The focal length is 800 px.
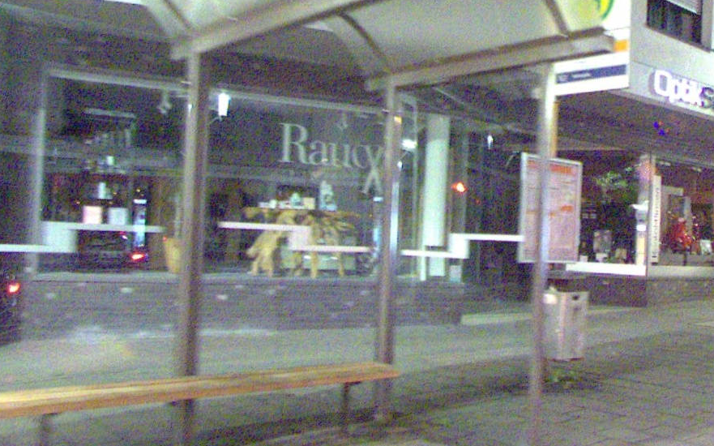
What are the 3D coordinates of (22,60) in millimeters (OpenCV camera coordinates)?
(-3406, -1597, 8322)

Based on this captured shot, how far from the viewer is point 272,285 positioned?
367 inches

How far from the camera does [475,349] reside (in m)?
8.29

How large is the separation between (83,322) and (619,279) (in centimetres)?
873

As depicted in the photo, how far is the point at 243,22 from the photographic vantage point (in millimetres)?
4241

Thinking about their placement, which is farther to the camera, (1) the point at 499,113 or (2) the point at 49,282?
(1) the point at 499,113

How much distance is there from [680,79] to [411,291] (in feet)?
16.1

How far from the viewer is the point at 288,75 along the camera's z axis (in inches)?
369

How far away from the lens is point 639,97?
10.9 m

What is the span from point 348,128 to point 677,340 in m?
7.95

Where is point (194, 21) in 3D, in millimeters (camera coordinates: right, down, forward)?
(-919, -1097, 4579)

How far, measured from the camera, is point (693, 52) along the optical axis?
45.0ft

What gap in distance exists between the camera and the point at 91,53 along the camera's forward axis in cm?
860

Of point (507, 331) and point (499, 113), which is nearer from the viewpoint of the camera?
point (507, 331)

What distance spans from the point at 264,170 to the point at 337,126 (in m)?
2.25

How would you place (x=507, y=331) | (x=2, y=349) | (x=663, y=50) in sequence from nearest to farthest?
(x=2, y=349)
(x=507, y=331)
(x=663, y=50)

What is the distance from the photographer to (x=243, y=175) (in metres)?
17.6

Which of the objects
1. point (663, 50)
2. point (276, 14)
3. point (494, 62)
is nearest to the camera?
point (276, 14)

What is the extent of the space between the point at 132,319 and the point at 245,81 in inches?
112

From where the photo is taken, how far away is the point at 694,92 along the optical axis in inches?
450

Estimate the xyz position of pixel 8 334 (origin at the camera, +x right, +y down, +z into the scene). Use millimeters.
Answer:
(-3531, 1085, 8288)

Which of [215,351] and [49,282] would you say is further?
[49,282]

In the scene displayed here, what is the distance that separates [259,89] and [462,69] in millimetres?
4631
